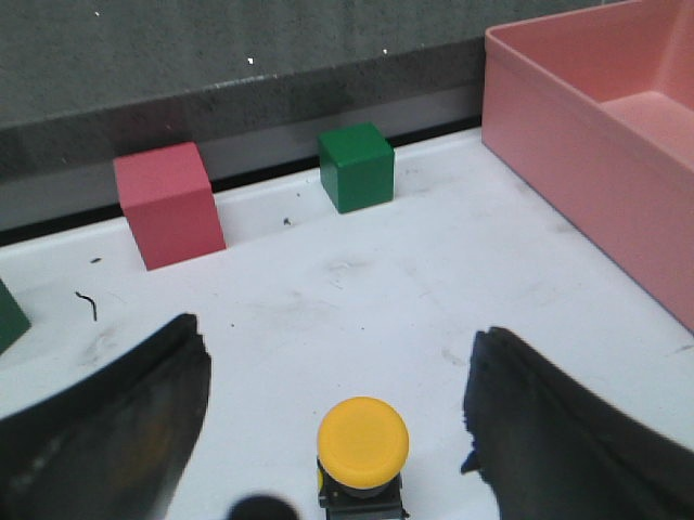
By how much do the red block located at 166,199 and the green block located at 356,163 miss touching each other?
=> About 9 centimetres
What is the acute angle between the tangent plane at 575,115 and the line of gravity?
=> About 4 degrees
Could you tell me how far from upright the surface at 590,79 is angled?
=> About 1 degree
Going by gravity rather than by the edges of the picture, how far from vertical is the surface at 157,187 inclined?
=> About 90 degrees
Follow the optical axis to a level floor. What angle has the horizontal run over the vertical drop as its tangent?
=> About 45 degrees
